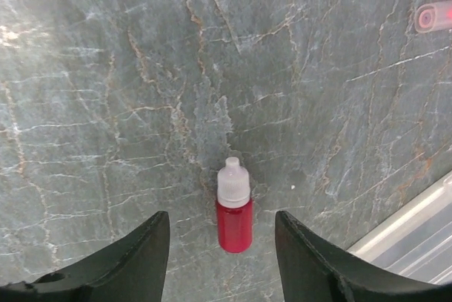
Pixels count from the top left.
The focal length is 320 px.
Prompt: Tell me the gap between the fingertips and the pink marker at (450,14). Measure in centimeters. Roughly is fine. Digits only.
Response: 15

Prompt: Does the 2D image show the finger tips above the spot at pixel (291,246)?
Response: yes

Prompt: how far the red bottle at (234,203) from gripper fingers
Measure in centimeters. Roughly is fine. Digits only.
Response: 2

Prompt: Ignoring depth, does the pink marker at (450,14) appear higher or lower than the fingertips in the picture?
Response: higher

